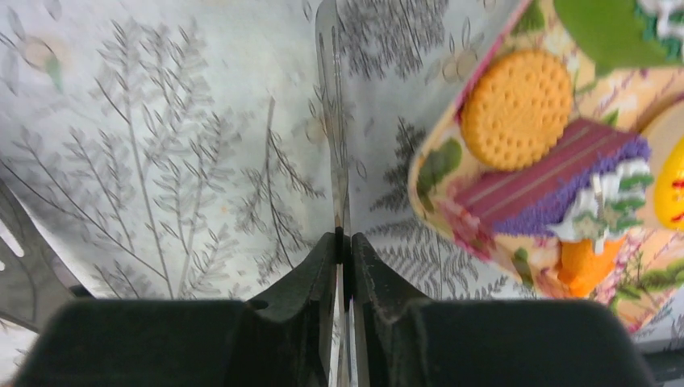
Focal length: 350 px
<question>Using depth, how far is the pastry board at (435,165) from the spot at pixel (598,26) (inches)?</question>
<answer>3.1 inches.</answer>
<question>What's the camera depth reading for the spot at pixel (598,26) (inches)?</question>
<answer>5.2 inches.</answer>
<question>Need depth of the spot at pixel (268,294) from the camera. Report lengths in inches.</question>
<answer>3.3 inches.</answer>
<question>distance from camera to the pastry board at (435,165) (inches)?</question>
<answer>5.9 inches.</answer>
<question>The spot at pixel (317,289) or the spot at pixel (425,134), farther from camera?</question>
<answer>The spot at pixel (425,134).</answer>
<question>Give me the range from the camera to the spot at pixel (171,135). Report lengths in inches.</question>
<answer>4.7 inches.</answer>
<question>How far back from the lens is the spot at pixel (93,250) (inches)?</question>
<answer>5.0 inches.</answer>
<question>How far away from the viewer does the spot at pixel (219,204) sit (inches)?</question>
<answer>5.2 inches.</answer>
